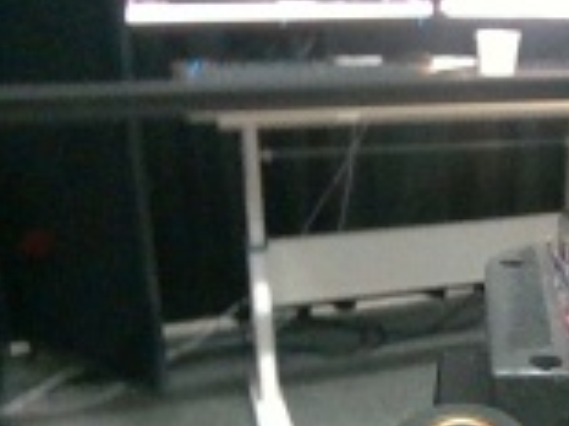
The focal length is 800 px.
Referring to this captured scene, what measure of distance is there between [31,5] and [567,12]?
1.02m

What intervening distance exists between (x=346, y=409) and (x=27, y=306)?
2.483 ft

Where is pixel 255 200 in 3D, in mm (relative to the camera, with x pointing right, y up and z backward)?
(-48, 23, -1609)

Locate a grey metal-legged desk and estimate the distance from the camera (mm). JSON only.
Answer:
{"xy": [310, 258], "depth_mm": 1729}

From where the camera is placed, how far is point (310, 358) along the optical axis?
201.5cm

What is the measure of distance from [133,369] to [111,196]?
1.225ft

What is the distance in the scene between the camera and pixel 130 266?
1660 millimetres

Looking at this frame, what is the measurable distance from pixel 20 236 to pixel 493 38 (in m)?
1.13

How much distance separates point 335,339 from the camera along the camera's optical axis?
211.2 cm

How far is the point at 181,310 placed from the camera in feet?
7.03

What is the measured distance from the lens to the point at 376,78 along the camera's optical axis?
3.614ft

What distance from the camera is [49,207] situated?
1.79 metres

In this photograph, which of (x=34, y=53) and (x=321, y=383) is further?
(x=321, y=383)

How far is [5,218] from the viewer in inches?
75.58

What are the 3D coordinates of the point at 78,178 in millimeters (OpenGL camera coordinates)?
(-380, 62, -1692)

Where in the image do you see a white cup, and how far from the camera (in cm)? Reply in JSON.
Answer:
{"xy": [493, 49], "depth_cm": 128.0}

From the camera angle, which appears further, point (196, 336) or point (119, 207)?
point (196, 336)

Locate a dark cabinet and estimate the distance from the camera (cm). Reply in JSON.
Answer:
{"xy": [64, 222], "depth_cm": 177.0}

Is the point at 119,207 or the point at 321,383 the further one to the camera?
the point at 321,383

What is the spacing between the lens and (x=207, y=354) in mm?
2093
